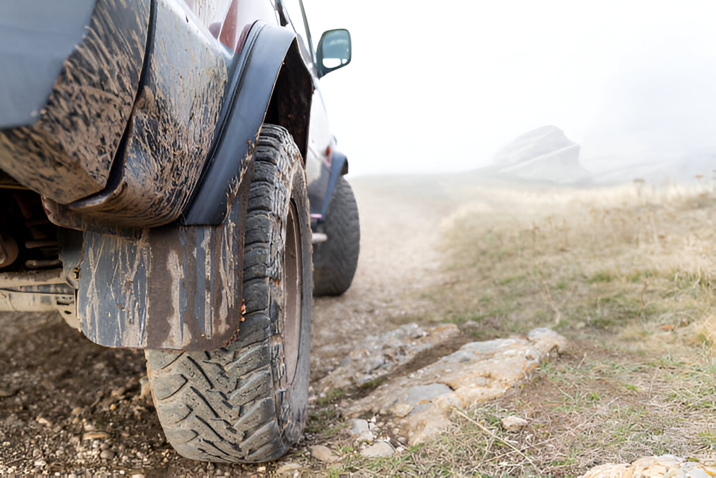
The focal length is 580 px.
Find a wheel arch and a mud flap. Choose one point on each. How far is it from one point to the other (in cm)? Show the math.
Wheel arch: at (245, 113), depth ≈ 116.5 cm
Mud flap: at (165, 283), depth ≈ 109.9 cm
Gap in the image plane ≈ 36.7 cm
Depth gap = 116.5 - 109.9 = 6.6 cm
Distance = sqrt(gap in the image plane^2 + depth gap^2) = sqrt(36.7^2 + 6.6^2) = 37.3 cm
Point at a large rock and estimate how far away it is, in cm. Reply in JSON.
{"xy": [458, 382], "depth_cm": 176.9}
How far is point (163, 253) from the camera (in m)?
1.090
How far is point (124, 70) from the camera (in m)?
0.831
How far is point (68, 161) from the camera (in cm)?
78.0
